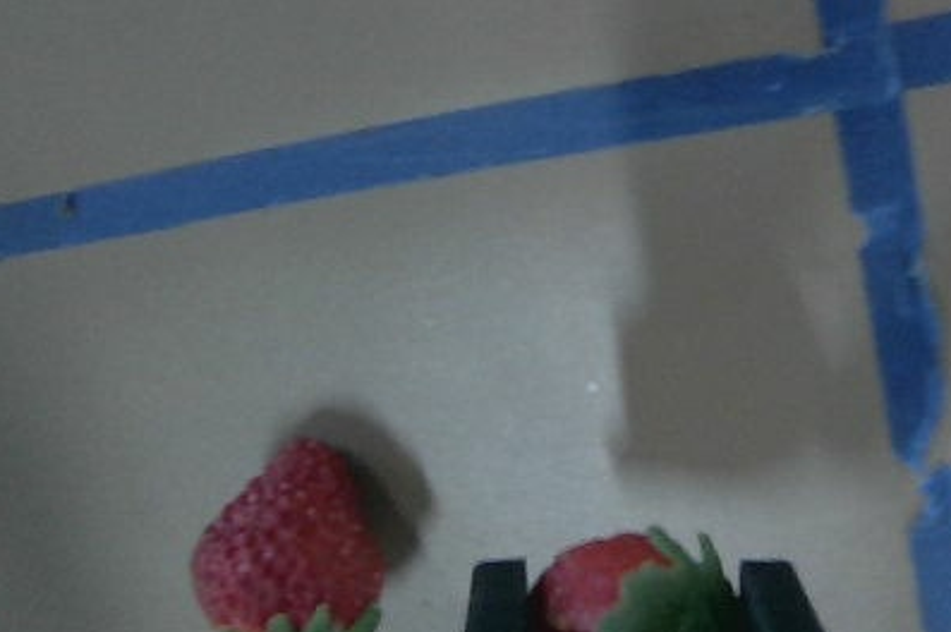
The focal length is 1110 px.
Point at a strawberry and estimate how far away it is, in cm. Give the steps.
Position in the image: (288, 568)
Endpoints: (201, 600), (371, 537)
Span in pixels = √((371 - 201)² + (600 - 537)²) = 181 px
Physical span ≈ 2.9 cm
Depth = focal length × physical span / span in pixels = 1110 × 2.9 / 181 = 17.8 cm
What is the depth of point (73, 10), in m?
0.188
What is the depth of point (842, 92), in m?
0.162
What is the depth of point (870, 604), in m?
0.183
